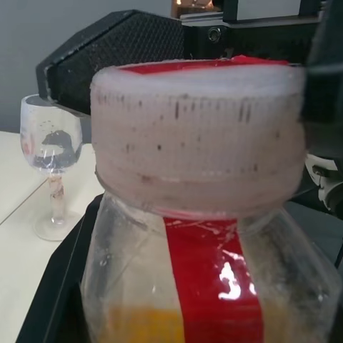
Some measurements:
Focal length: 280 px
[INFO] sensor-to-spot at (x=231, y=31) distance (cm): 10.1
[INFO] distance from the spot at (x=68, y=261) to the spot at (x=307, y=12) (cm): 10.7
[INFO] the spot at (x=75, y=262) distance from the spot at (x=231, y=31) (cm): 9.1
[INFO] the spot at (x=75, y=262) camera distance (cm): 6.4
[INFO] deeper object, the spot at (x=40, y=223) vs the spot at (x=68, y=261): spot at (x=40, y=223)
